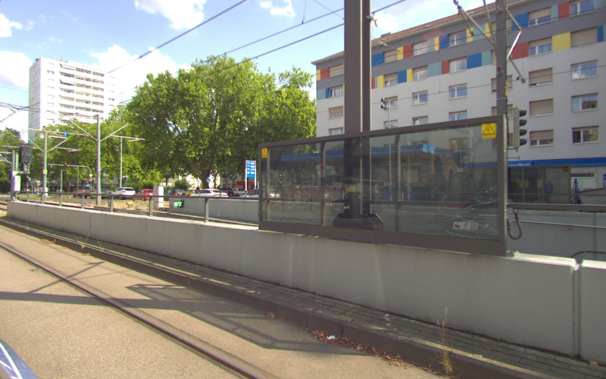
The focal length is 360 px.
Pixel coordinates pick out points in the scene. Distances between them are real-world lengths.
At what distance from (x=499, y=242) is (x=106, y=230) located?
1039 centimetres

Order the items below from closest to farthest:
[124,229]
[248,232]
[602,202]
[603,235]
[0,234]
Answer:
[602,202], [124,229], [603,235], [0,234], [248,232]

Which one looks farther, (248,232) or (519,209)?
(248,232)

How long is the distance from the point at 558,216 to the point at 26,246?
540 inches

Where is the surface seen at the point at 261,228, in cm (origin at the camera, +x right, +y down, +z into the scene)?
(-178, 161, 1522)

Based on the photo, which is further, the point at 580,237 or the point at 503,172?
the point at 580,237

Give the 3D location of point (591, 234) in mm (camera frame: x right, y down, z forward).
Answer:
(7080, 1078, 9066)

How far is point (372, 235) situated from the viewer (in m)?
12.8

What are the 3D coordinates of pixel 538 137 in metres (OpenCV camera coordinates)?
(22.13, -4.78, 34.29)

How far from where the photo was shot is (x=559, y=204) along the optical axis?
298cm

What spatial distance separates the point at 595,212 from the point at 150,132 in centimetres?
5653

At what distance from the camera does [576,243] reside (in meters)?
9.22

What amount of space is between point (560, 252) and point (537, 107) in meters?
30.8

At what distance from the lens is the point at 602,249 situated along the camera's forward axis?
8.85 m

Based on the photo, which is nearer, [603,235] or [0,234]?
[603,235]

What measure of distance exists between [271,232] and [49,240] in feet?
25.4

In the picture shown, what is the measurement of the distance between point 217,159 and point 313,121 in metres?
19.4

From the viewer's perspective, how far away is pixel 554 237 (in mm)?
9513

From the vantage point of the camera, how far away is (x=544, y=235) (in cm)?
969

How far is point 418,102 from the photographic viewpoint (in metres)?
41.5

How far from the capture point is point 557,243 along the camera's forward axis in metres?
9.47

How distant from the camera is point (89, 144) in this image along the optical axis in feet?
249

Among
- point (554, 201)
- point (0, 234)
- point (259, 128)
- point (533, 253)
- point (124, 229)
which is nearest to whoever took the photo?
point (554, 201)
